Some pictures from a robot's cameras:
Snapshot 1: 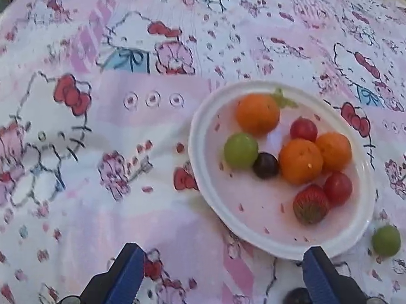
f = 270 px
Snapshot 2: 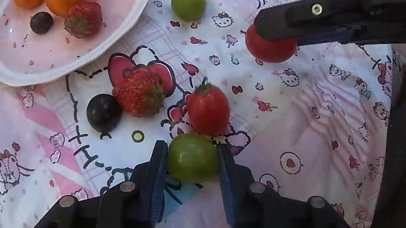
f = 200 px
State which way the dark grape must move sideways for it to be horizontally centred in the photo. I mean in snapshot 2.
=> right
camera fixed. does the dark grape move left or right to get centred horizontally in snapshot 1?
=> left
